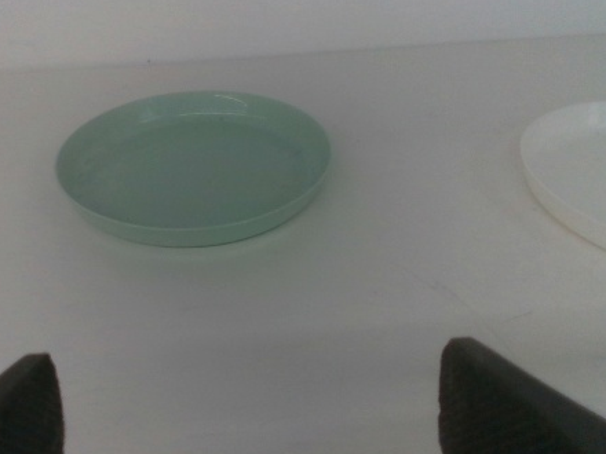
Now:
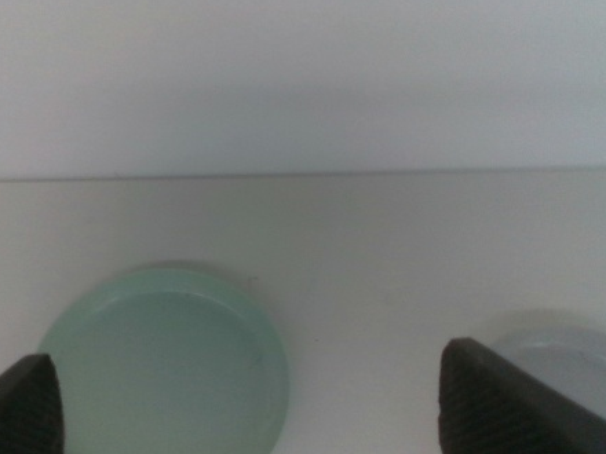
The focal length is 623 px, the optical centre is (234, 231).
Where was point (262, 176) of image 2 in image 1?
[286, 57]
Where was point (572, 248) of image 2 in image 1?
out of view
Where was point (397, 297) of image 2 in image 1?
[433, 111]
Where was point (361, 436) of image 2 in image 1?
[407, 190]
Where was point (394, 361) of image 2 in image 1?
[436, 146]
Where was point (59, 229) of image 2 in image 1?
[91, 95]
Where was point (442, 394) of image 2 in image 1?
on the gripper
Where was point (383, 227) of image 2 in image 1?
[412, 75]
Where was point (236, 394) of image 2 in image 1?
[268, 171]
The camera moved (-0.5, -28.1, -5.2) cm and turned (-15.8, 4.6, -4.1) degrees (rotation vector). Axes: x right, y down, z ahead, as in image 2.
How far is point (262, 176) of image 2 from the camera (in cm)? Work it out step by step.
Same point in image 1: (286, 57)
Lens distortion: small
Corrected for the turn = (286, 57) rotated by (15.8, -4.6, 4.1) degrees = (259, -145)
Parallax in y = -145 - 176 = -321 px
Pixels from centre = -145 - 231 = -376 px
Depth = (focal length · move down - pixels from centre · move ahead) / parallax = (623 · (-28.1) - (-376) · (-5.2)) / (-321) = (-17506.3 - 1955.2) / (-321) = -19461.5 / (-321) = 60.6 cm
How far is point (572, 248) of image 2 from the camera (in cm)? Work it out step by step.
Same point in image 1: out of view, so can't triangulate
Depth by eye ≈ 57.6 cm
